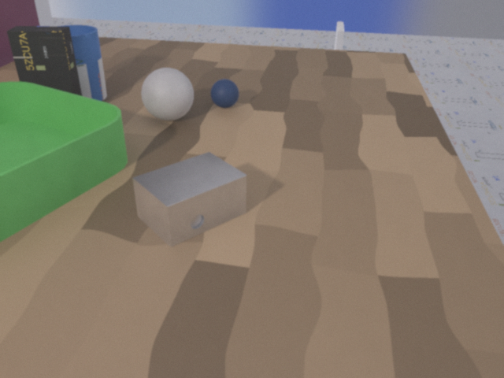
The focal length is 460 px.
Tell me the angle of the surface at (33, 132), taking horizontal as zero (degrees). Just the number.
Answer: 0
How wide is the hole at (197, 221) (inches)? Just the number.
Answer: 0.5
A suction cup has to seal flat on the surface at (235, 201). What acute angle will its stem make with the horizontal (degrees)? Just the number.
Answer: 0
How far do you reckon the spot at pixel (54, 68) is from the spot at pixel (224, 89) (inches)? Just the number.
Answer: 8.5
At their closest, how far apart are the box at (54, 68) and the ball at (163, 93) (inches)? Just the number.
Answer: 3.5
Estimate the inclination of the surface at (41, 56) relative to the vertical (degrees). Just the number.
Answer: 0
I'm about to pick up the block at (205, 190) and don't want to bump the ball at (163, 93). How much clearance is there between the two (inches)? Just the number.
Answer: 6.1
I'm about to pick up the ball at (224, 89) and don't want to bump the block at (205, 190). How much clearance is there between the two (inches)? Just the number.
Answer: 7.9
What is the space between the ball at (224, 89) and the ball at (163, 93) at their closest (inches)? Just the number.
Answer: 1.2
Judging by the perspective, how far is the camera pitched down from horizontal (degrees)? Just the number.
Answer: 31
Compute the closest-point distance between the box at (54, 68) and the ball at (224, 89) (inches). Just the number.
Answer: 6.9
